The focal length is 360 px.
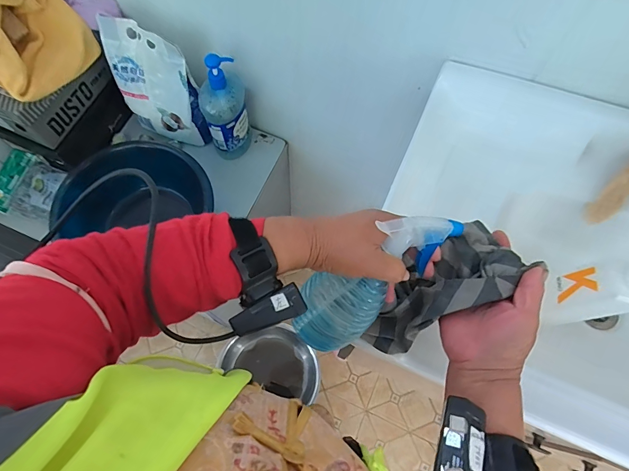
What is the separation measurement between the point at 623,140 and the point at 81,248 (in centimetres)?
72.6

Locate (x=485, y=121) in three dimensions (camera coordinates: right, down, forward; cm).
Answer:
(27.4, -18.2, 59.8)

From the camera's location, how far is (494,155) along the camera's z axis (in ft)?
1.985

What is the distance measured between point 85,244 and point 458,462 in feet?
1.089

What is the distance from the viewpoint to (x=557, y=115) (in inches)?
23.03

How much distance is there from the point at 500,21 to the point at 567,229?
342 millimetres

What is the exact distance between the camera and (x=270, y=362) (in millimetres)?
2061

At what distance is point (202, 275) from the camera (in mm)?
300

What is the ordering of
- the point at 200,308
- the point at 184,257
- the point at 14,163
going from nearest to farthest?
the point at 184,257, the point at 200,308, the point at 14,163

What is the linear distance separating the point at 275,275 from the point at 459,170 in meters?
0.404

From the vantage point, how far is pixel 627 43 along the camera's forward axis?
49.3 centimetres

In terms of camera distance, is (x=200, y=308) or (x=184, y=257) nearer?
(x=184, y=257)

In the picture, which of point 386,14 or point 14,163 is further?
point 14,163

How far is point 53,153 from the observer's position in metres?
0.846

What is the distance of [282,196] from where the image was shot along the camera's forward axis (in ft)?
3.630

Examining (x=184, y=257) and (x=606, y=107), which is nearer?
(x=184, y=257)

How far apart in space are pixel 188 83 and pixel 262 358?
60.44 inches

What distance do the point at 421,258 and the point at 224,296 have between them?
0.198 meters

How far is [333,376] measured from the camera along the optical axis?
1.221 metres

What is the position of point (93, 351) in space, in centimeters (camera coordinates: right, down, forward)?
(-13.5, 7.2, 21.4)

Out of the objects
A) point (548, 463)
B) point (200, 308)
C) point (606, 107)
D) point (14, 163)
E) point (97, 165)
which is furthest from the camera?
point (548, 463)

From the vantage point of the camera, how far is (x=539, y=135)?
59.5cm

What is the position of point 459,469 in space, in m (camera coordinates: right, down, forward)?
(0.111, 0.179, 0.271)
